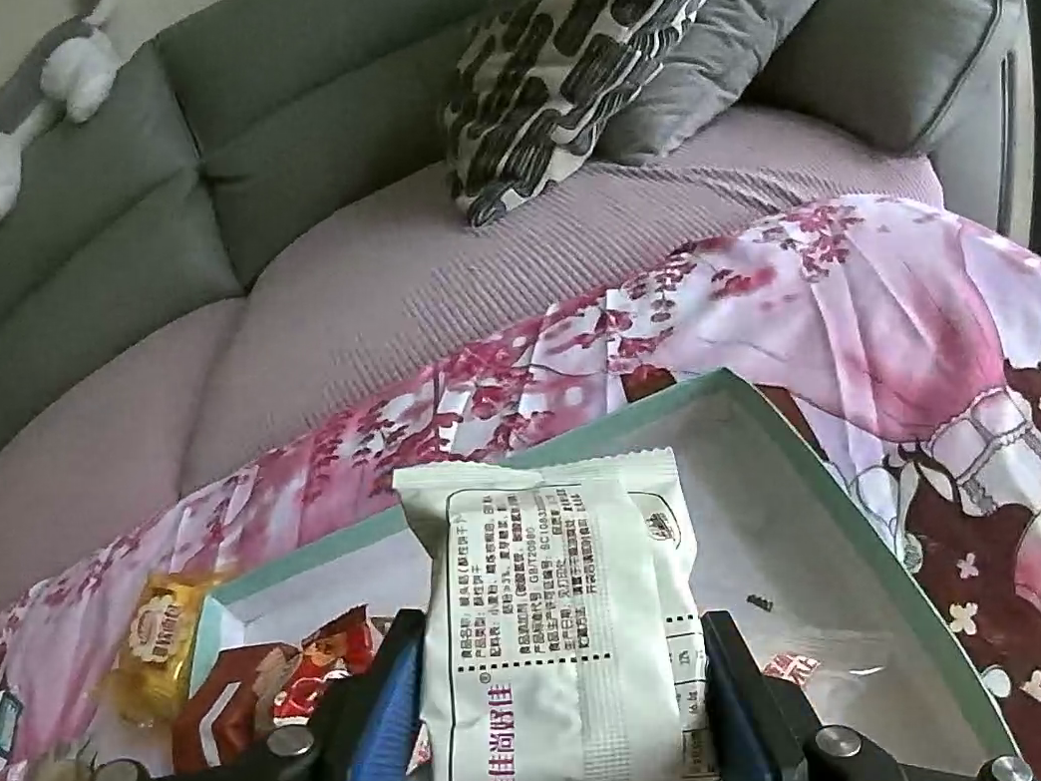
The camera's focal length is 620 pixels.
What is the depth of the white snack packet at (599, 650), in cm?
10.4
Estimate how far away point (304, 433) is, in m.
0.430
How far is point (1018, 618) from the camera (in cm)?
17.0
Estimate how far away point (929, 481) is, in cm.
22.5
